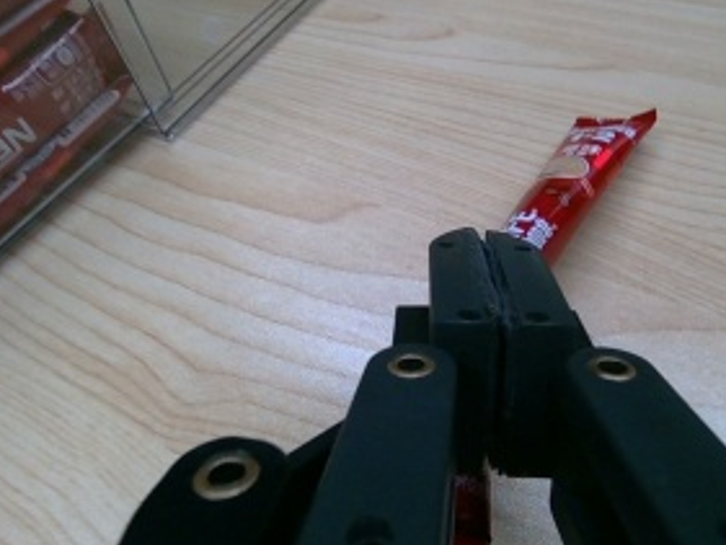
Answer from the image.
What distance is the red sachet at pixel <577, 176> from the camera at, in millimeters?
About 144 millimeters.
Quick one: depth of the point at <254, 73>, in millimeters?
Maybe 222 millimeters.
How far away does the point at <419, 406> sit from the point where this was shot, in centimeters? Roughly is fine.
It's 6 centimeters away.
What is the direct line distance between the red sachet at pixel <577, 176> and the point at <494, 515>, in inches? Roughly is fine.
The distance is about 3 inches.
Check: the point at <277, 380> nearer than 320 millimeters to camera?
yes
